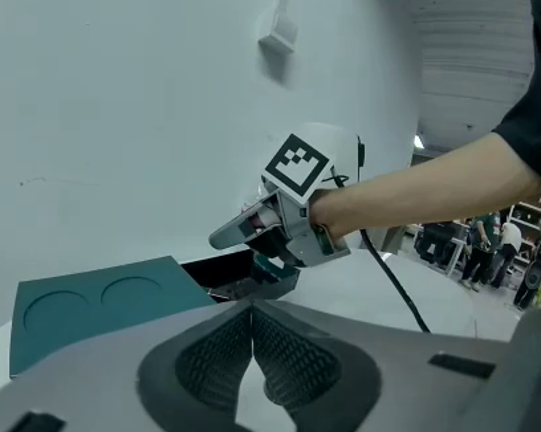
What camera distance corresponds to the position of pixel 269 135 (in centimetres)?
48.0

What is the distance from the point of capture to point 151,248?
0.369m

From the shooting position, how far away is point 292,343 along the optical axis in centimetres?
7.8

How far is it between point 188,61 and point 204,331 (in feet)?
1.371

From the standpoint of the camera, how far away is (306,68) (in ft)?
1.603

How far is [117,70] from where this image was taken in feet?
0.725

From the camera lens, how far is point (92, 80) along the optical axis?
7.89 inches

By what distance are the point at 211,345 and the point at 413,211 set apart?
8.96 inches

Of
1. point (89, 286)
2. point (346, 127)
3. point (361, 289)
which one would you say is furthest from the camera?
point (346, 127)

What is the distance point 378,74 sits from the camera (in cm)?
80.2

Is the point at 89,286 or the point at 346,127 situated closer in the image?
the point at 89,286

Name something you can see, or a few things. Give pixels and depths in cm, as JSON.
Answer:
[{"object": "box", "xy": [238, 281], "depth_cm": 45.1}]

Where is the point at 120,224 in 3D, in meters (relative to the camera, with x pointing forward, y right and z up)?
(0.310, -0.276, -0.019)

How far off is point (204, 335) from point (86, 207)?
0.349 metres

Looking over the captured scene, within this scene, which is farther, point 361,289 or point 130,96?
point 361,289

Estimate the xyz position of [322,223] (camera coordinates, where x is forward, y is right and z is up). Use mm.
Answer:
(240, 63, -9)

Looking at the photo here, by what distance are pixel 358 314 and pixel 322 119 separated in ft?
1.829

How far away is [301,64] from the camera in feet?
1.546
